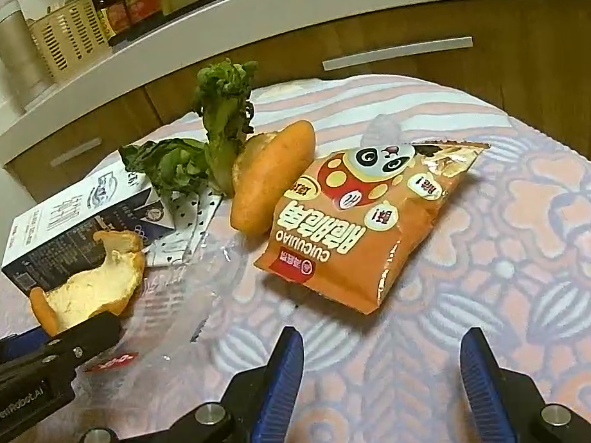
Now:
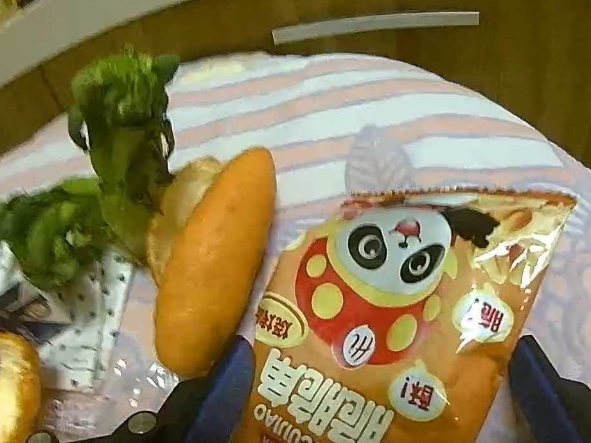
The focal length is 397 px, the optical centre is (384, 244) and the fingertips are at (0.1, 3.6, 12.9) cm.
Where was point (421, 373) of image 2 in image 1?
[386, 205]
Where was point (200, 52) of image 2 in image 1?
[270, 80]
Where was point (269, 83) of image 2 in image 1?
[317, 95]
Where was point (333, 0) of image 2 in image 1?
[366, 36]
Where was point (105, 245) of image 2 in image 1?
[204, 182]
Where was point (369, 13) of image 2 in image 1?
[393, 44]
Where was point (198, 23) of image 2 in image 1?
[267, 58]
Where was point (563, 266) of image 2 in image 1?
[494, 179]
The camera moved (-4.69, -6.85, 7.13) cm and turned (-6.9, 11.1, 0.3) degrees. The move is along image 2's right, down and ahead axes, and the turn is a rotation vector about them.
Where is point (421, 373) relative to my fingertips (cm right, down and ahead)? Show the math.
Same point in image 1: (386, 205)
Lens distortion: small
Corrected for the turn = (386, 205) rotated by (6.9, -11.1, -0.3) degrees = (307, 155)
Shift in y = 155 − 373 = -218 px
Pixels from centre = 155 − 244 = -89 px
Depth = (focal length × move down − pixels from centre × move ahead) ÷ shift = (397 × (-6.85) − (-89) × 7.13) ÷ (-218) = (-2719.45 − (-634.57)) ÷ (-218) = -2084.88 ÷ (-218) = 9.6 cm
Right of the camera = (x − centre x) × depth ÷ focal length = (421 − 384) × 9.6 ÷ 397 = 0.9 cm
Down from the camera = (y − centre y) × depth ÷ focal length = (373 − 244) × 9.6 ÷ 397 = 3.1 cm
Offset = (right, down, depth) − fingertips = (0.9, 3.1, 9.6) − (0.1, 3.6, 12.9) = (0.8, -0.5, -3.3) cm
Would closing now pinch that exact spot? maybe
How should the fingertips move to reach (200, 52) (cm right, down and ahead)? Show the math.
Same point in image 1: (270, 80)
Lens distortion: too large to triangulate
Estimated depth ≈ 25.0 cm
Right of the camera ≈ -14.0 cm
Down from the camera ≈ -14.5 cm
Offset = (right, down, depth) − fingertips = (-14.0, -14.5, 25.0) − (0.1, 3.6, 12.9) = (-14.1, -18.1, 12.1) cm
Would closing now pinch that exact spot? no
